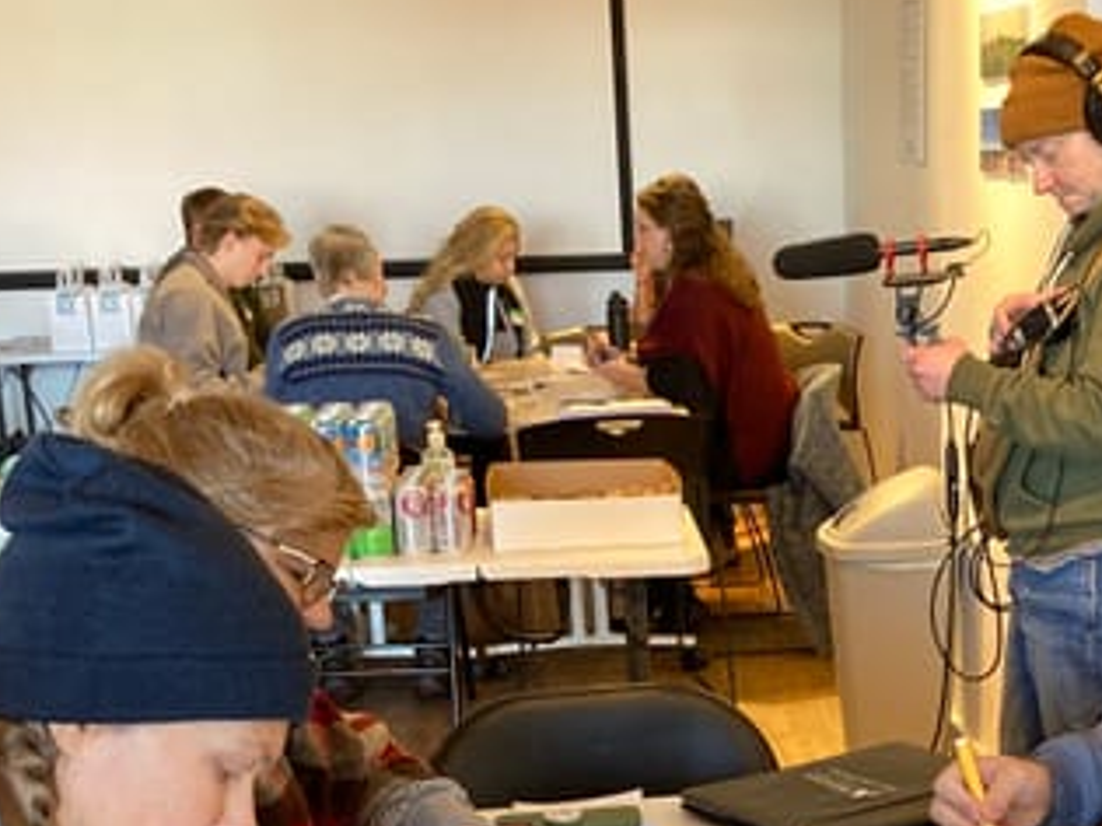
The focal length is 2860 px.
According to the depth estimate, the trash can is 4.6 m from the camera.
